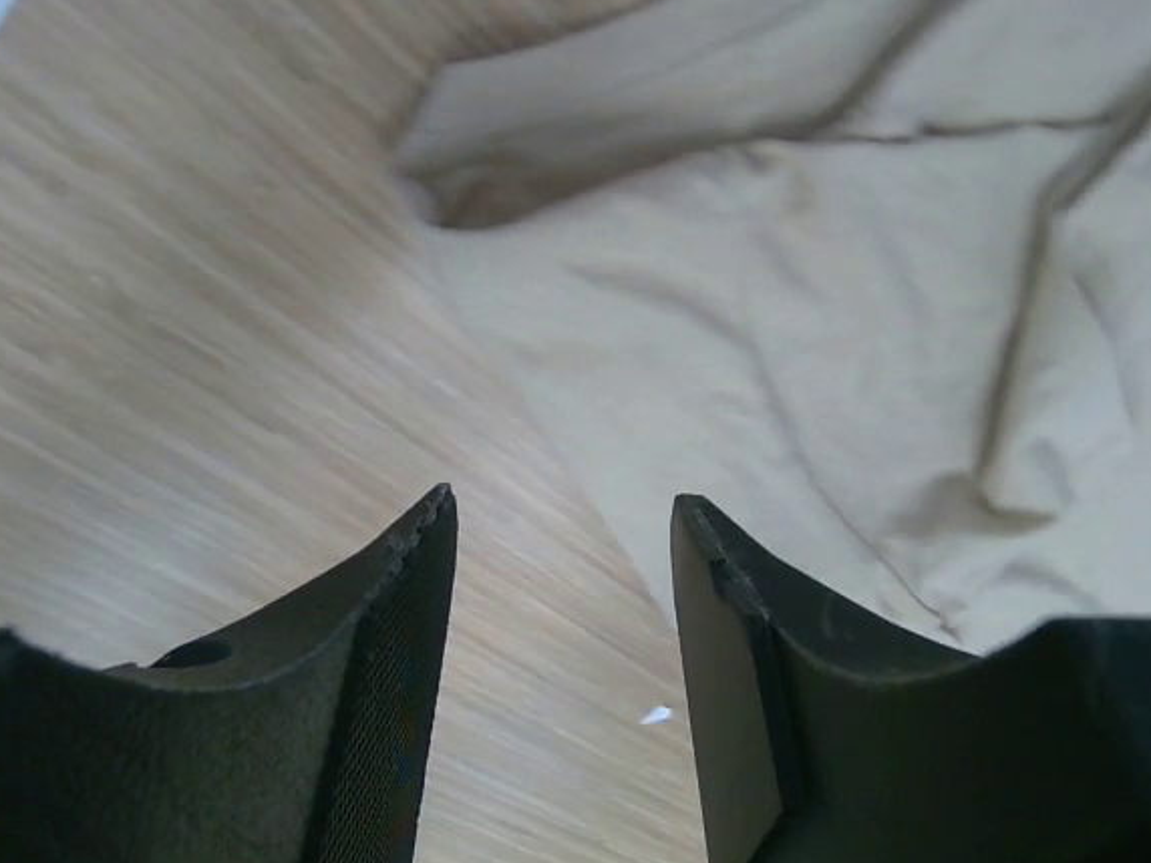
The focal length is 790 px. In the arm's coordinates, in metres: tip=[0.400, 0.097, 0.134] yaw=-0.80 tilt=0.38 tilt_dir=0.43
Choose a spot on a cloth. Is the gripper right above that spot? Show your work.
Cloth: at (807, 240)
Spot straight below the gripper: (525, 294)
Gap right in the picture ≈ 0.088 m
Gap up in the picture ≈ 0.013 m
Picture right, in the arm's axes = (cos(yaw), sin(yaw)) = (cos(-0.80), sin(-0.80)) = (0.697, -0.717)
Picture up, in the arm's axes = (-sin(yaw), cos(yaw)) = (0.717, 0.697)
Move = gap right * picture right + gap up * picture up = 0.088 * (0.697, -0.717) + 0.013 * (0.717, 0.697) = (0.071, -0.054) m
New position = tip + move = (0.400, 0.097) + (0.071, -0.054) = (0.471, 0.043) m
Length of the move = sqrt(0.071^2 + (-0.054)^2) = 0.089 m
Lined up (within 0.02 m)? 0.089 >= 0.02, so no
